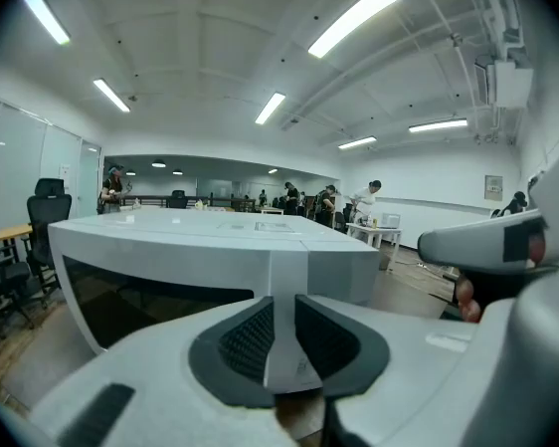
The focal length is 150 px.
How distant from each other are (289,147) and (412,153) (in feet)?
12.768

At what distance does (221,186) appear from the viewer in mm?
5198

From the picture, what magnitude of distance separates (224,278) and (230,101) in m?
4.427

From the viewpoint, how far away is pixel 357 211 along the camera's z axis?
9.113 ft

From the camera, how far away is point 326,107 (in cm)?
302.7

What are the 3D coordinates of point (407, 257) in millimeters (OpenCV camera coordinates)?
(3207, 843, 3062)

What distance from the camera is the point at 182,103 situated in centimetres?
285.0

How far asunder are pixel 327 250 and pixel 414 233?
5.318 m

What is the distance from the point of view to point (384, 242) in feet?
14.681

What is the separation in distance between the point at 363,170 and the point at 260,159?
3.769m

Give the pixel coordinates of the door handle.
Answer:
(286, 366)

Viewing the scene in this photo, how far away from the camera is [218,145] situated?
12.562 ft

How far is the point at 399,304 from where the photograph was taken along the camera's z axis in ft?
1.292

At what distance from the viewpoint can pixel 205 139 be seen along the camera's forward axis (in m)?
3.638

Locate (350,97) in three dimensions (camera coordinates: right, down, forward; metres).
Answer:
(1.538, -2.741, 2.512)

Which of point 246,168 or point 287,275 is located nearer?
point 287,275

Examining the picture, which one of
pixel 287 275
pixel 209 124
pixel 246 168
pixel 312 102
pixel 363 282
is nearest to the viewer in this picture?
pixel 287 275

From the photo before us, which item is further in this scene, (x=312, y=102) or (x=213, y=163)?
(x=213, y=163)
